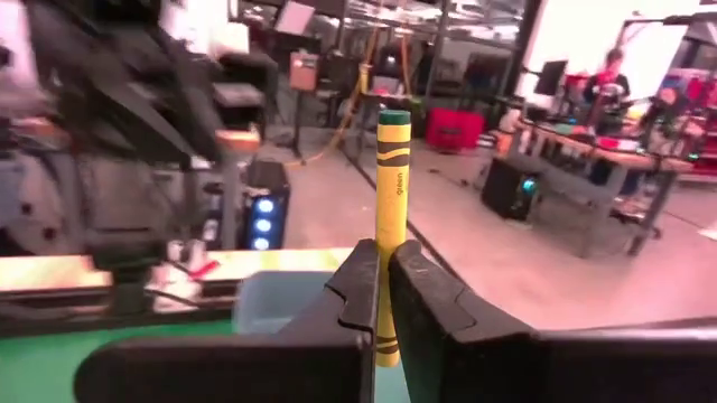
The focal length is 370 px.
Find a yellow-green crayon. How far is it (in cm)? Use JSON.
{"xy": [394, 119], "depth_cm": 9.2}
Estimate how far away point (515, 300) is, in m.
2.145
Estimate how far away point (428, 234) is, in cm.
278.7
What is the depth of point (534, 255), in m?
2.697
